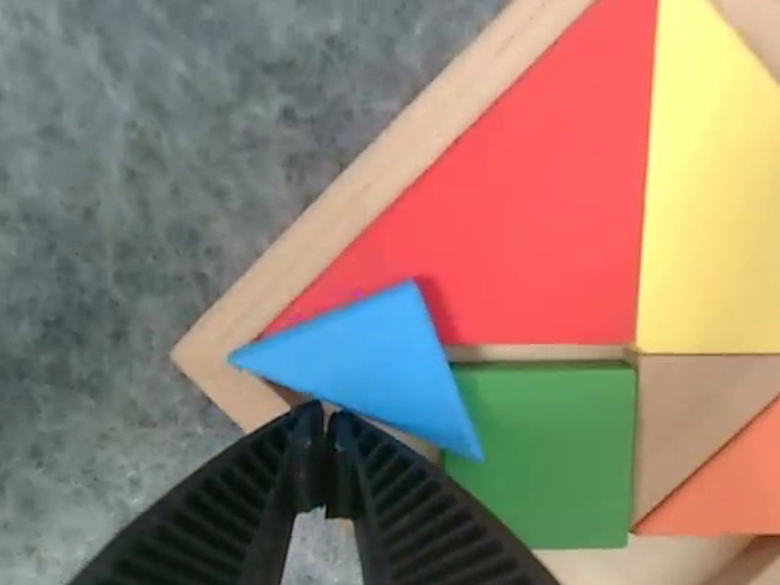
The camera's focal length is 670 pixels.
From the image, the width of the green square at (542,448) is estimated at 3.6 cm.
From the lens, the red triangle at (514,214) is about 12.2 cm away.
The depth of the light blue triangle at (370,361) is 12.4 cm.
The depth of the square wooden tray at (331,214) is 12.2 cm.
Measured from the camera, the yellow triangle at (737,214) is 12.1 cm away.
